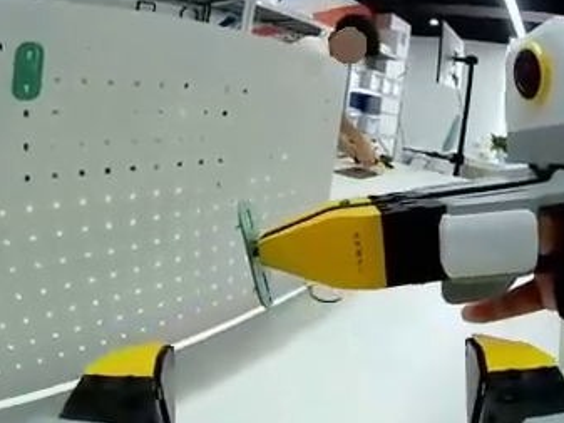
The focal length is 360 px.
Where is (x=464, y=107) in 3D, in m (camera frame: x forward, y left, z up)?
(1.934, -1.136, 0.637)

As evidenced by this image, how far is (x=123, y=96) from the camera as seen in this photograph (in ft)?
0.90

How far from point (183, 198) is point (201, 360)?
197mm

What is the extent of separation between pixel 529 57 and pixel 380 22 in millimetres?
5274

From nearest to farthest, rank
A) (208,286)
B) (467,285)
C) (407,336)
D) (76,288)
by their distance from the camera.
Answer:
1. (467,285)
2. (76,288)
3. (208,286)
4. (407,336)

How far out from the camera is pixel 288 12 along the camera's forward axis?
2.72m

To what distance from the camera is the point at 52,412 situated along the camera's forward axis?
26.3cm

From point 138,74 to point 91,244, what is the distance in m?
0.16

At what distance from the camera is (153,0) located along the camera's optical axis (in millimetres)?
2345

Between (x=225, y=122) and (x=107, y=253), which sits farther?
(x=225, y=122)

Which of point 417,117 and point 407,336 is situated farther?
point 417,117

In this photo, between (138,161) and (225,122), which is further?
(225,122)

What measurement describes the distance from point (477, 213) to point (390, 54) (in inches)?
189.98

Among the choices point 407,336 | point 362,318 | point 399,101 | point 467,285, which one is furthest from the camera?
point 399,101

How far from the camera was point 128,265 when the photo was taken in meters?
0.33

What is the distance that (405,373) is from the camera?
0.40 m

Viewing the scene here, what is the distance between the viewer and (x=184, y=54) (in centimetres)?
30.4

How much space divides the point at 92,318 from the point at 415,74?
578.6 cm

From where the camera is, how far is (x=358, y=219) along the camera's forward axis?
0.364 feet

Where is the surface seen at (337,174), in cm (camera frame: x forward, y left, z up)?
(149.4, -23.5, 15.6)

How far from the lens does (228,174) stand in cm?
39.3

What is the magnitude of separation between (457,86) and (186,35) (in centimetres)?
224.9

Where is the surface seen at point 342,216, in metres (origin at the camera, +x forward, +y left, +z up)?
(0.115, -0.020, -0.002)
